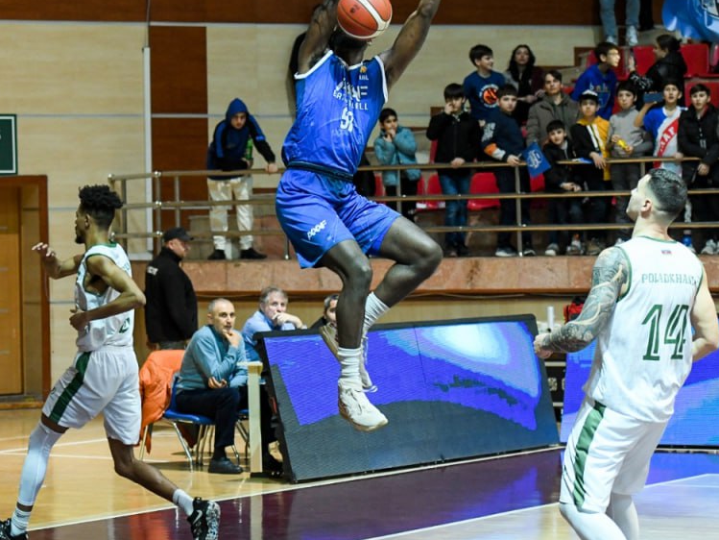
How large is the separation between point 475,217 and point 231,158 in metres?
3.00

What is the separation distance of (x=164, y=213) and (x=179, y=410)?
23.2 ft

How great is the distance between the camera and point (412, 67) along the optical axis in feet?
70.3

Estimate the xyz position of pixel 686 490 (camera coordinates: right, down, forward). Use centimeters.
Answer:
(241, 163, 1214)

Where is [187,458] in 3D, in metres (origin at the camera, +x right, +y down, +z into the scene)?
(-1.52, 1.67, 14.31)

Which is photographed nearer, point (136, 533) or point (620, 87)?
point (136, 533)

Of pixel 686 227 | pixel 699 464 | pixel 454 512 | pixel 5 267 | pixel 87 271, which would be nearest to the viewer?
pixel 87 271

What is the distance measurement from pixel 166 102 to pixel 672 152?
6539 millimetres

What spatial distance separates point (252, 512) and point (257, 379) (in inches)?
78.3

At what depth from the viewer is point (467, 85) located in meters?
18.6

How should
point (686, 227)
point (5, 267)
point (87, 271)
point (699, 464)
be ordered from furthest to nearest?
1. point (5, 267)
2. point (686, 227)
3. point (699, 464)
4. point (87, 271)

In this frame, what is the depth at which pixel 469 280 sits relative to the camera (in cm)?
1817

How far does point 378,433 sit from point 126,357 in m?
4.38

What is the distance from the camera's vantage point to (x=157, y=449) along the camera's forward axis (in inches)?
613

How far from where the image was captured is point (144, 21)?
799 inches

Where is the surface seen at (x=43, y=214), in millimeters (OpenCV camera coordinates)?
(-3890, -680, 19765)

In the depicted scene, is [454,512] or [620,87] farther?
[620,87]

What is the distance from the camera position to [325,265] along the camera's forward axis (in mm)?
7915

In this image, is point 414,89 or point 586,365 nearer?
point 586,365

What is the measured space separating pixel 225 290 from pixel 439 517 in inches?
319

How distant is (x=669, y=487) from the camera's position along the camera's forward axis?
12.3m

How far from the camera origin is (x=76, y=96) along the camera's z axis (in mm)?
19981

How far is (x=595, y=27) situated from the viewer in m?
22.4
